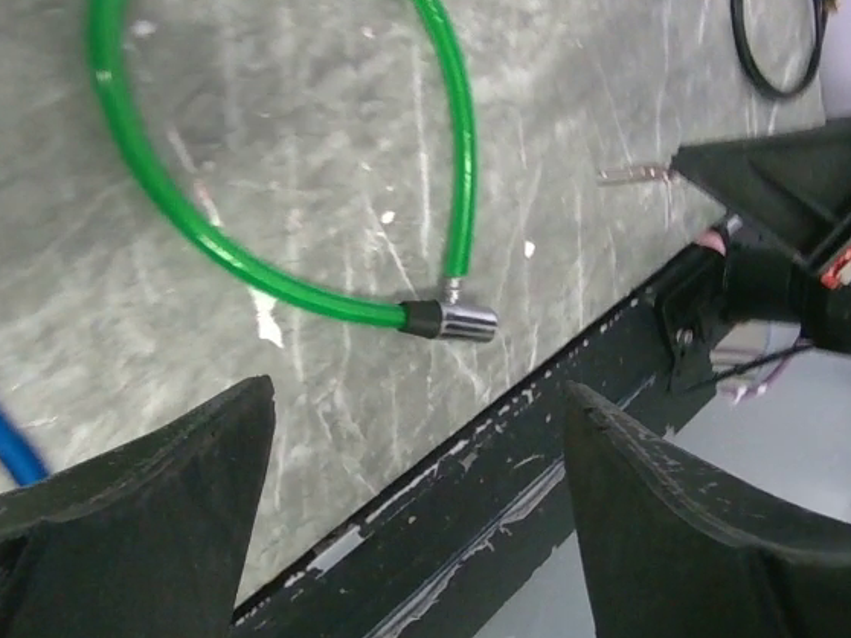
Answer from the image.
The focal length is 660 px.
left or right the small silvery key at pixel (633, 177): Right
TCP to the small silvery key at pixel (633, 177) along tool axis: 29.9 centimetres
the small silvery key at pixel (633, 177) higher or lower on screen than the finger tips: Higher
